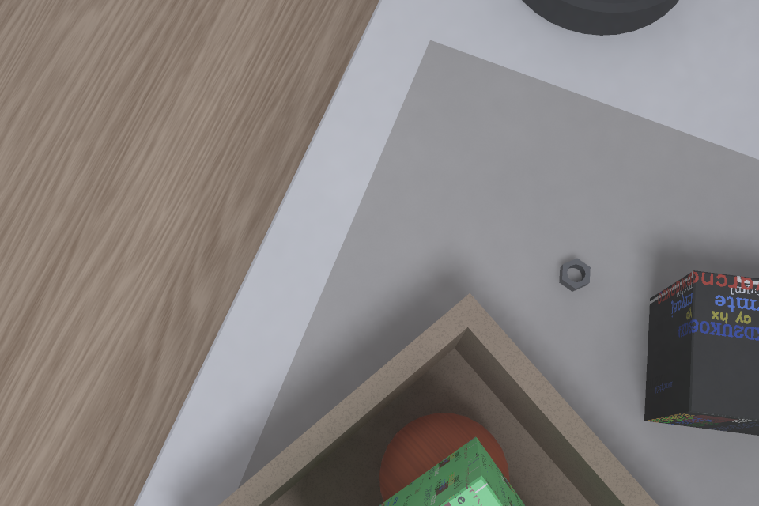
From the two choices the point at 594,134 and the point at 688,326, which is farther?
the point at 594,134

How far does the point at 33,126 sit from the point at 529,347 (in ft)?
3.570

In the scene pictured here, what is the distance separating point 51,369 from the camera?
123.9 cm

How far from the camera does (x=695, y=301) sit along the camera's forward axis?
42.3cm

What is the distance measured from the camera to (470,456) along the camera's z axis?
0.350m

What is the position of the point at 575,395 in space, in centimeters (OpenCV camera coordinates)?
(11.2, 8.2, 48.3)

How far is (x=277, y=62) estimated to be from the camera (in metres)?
1.366

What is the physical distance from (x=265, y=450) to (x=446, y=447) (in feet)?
0.383

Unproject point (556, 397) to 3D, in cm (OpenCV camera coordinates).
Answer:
(8.5, 7.0, 40.8)

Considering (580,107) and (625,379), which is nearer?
(625,379)

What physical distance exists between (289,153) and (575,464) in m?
0.968

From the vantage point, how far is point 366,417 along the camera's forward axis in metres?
0.428

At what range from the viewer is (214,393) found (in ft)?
1.582

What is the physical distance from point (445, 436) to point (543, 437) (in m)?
0.063

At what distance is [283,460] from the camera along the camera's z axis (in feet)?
1.312

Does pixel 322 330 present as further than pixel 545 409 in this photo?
Yes

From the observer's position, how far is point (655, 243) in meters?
0.505

